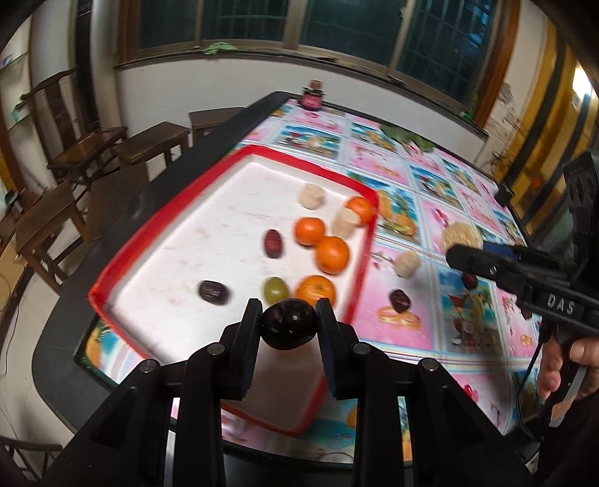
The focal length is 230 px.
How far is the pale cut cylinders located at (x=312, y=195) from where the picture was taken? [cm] Roughly 27.1 cm.
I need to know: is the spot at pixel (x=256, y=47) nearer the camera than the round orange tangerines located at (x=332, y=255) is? No
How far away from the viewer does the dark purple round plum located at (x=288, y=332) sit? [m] It's 0.103 m away.
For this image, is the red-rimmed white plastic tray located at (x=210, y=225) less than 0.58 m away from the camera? Yes
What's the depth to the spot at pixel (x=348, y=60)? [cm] Approximately 103.4 cm.
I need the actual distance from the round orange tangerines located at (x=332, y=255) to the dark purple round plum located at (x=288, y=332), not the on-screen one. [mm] Around 118 mm.
